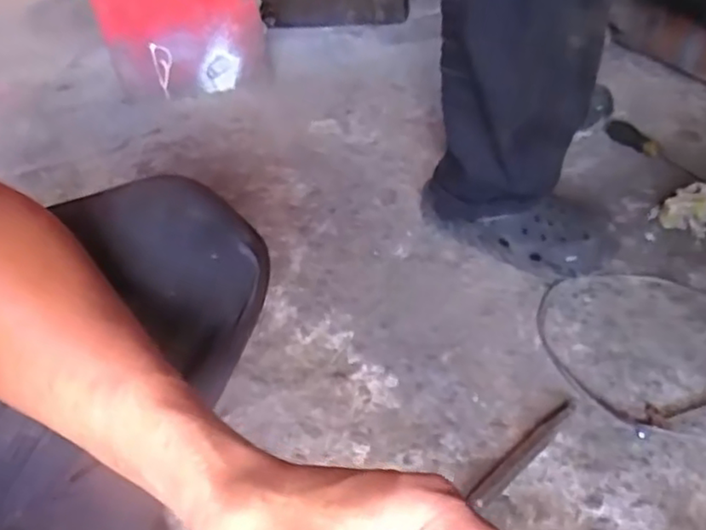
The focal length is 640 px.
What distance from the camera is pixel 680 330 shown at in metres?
0.721

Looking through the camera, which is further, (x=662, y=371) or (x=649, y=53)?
(x=649, y=53)

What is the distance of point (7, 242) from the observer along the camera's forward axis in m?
0.317

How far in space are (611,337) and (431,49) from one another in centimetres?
78.9

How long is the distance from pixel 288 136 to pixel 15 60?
0.830m

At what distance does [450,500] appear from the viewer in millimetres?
230

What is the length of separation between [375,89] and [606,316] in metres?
0.690

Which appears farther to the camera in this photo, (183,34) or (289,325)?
(183,34)

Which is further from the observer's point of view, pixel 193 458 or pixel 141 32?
pixel 141 32

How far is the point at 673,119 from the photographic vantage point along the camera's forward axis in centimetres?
106.1

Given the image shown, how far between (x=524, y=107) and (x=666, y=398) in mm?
343

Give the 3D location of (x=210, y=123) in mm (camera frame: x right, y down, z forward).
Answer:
(-265, -262, 1196)

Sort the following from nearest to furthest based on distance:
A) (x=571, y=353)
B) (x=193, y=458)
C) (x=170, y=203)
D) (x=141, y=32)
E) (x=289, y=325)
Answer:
(x=193, y=458), (x=170, y=203), (x=571, y=353), (x=289, y=325), (x=141, y=32)

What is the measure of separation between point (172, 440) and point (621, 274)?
0.672m

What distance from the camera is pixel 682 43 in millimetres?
1144

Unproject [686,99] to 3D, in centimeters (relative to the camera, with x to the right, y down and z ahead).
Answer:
(59.9, -29.7, 113.1)

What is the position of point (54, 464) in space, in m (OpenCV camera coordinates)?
(-0.174, 0.116, 0.376)

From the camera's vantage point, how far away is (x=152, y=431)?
0.880 feet

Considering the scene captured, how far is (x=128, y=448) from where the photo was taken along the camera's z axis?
27.7cm

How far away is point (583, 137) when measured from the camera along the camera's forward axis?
1.042 metres

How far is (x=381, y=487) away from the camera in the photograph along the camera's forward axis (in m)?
0.234

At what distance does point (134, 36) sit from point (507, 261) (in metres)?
0.824

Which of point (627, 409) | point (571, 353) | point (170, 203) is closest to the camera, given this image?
point (170, 203)
